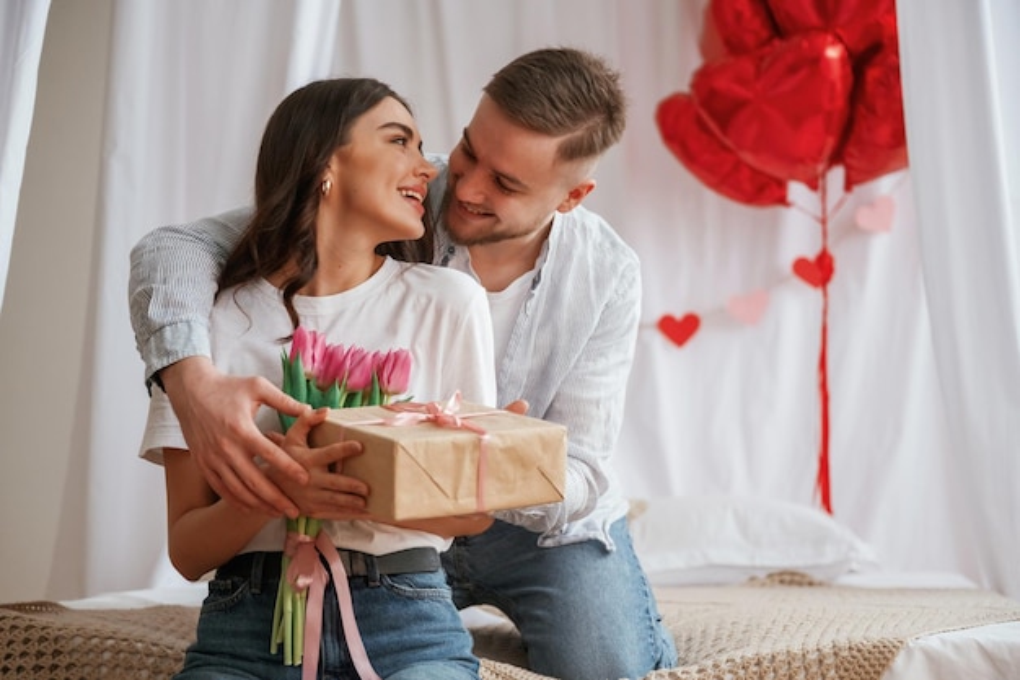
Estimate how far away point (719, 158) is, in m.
3.158
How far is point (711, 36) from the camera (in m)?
3.238
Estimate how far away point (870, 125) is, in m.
2.965
